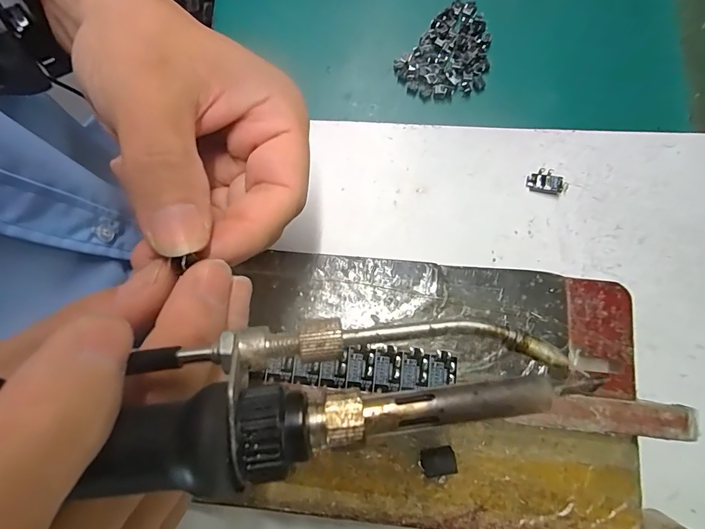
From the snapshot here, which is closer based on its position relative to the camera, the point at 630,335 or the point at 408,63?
the point at 630,335

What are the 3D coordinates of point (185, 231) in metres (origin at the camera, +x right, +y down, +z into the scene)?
(-0.048, -0.009, 0.116)

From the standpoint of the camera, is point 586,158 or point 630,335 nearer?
point 630,335

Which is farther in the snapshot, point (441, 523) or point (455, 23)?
point (455, 23)

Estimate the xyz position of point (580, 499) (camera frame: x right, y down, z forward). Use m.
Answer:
(0.109, 0.112, 0.193)

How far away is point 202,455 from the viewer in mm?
80

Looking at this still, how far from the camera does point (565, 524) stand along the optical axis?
19.0 centimetres

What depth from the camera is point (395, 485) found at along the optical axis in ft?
0.640

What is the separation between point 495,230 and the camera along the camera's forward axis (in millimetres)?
235

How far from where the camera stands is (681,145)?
0.240 m

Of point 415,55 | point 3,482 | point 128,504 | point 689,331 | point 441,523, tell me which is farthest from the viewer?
point 415,55

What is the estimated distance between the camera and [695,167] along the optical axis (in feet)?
0.774

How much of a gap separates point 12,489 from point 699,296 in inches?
11.52

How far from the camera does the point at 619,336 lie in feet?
0.681

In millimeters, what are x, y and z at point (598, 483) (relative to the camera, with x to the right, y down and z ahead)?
(119, 105, 194)

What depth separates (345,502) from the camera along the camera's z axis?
0.194 m

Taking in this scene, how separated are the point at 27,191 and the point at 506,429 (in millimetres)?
267

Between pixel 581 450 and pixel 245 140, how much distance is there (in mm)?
209

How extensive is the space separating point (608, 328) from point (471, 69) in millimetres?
170

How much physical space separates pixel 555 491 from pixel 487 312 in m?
0.090

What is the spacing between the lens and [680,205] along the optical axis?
232mm

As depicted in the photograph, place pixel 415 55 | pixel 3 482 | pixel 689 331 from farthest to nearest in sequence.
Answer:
pixel 415 55, pixel 689 331, pixel 3 482

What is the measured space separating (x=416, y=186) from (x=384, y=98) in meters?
0.064
